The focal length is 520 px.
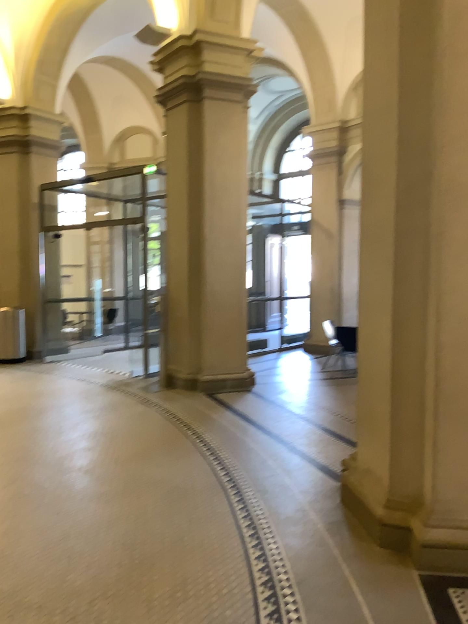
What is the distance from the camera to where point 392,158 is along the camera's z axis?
9.70ft

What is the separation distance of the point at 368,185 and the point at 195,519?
7.74 feet

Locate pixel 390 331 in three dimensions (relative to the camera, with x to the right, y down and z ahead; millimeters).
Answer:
(916, 154, 3023)

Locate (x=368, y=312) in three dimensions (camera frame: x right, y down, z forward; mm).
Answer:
(847, 43, 3250)

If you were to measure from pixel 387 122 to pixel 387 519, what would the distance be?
7.48 feet

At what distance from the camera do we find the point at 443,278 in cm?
268

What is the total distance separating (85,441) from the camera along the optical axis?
482 centimetres

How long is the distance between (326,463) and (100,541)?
200cm

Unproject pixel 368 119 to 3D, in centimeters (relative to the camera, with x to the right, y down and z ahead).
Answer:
(82, -113, 314)

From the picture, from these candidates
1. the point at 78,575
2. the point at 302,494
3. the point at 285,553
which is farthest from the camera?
the point at 302,494

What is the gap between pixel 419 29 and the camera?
110 inches

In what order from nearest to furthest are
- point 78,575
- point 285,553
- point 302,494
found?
1. point 78,575
2. point 285,553
3. point 302,494

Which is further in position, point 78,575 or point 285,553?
point 285,553

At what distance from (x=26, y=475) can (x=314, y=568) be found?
2.39 m

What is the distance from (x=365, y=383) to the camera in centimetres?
327

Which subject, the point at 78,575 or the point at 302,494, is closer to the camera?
the point at 78,575

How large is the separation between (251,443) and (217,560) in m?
1.97

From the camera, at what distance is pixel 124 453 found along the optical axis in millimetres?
4516

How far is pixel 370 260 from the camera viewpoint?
3.18 m

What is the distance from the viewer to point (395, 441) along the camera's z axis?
3.01 m

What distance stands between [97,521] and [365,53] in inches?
133

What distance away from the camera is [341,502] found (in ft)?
11.6
